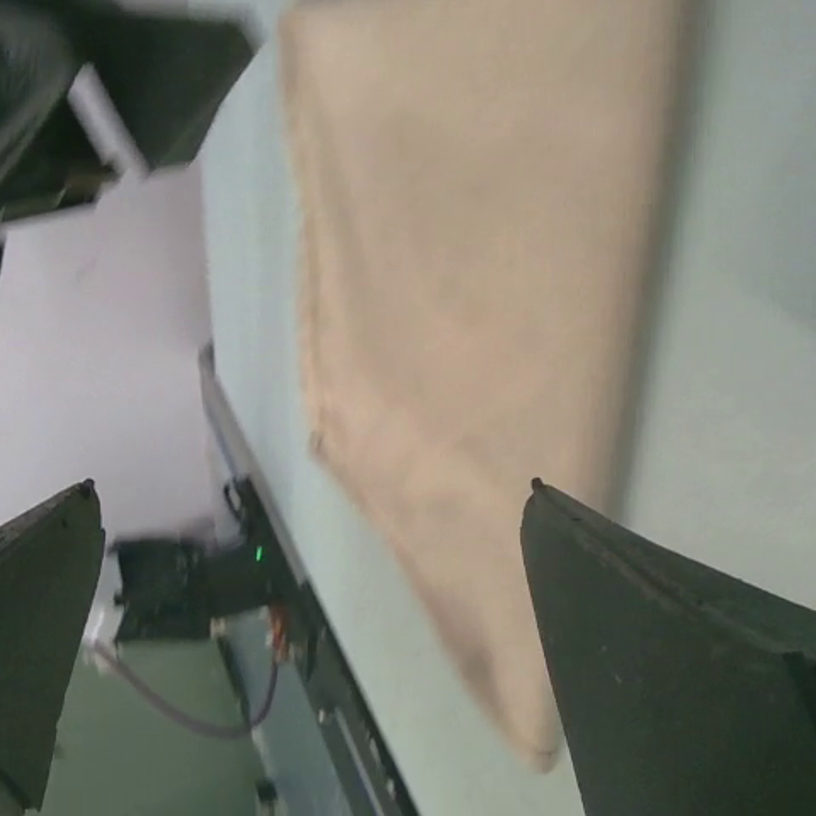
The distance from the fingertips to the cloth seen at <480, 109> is 14.5 cm.
